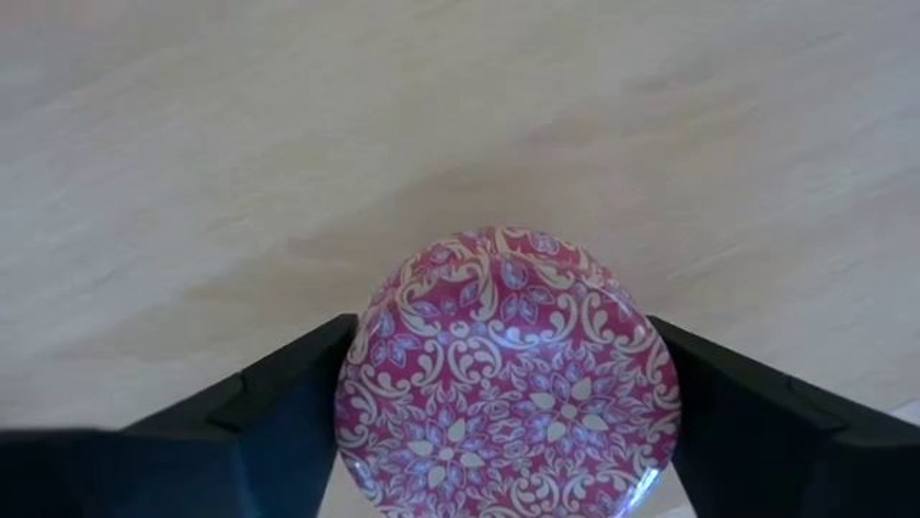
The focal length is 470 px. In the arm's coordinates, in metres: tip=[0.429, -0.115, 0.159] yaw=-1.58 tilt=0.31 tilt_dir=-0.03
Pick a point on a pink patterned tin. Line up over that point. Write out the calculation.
Pink patterned tin: at (506, 377)
Spot straight below the gripper: (503, 336)
Error right in the image ≈ -0.003 m
Error up in the image ≈ 0.000 m
Image right, in the arm's axes = (cos(yaw), sin(yaw)) = (cos(-1.58), sin(-1.58)) = (-0.009, -1.000)
Image up, in the arm's axes = (-sin(yaw), cos(yaw)) = (1.000, -0.009)
Move = error right × image right + error up × image up = -0.003 × (-0.009, -1.000) + 0.000 × (1.000, -0.009) = (0.000, 0.003) m
Target = tip + move = (0.429, -0.115) + (0.000, 0.003) = (0.429, -0.112) m
Length of the move = √(0.000² + 0.003²) = 0.003 m
Already lined up (within 0.02 m)? 0.003 < 0.02, so yes
